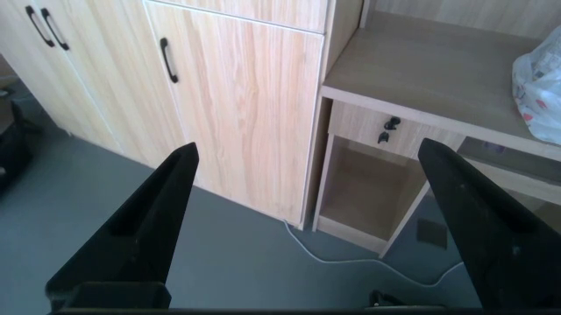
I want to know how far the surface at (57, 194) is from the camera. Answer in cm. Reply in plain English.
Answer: The z-distance from the camera to the surface at (57, 194) is 114.5 cm.
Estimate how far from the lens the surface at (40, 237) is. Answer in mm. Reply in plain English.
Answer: Measured from the camera, the surface at (40, 237) is 1039 mm away.
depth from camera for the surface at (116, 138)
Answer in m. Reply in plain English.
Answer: The surface at (116, 138) sits 1.119 m from the camera.
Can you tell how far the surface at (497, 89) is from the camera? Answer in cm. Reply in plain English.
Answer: Looking through the camera, the surface at (497, 89) is about 59.9 cm away.
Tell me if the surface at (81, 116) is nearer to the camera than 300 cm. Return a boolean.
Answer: true
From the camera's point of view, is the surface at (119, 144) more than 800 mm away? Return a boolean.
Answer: true
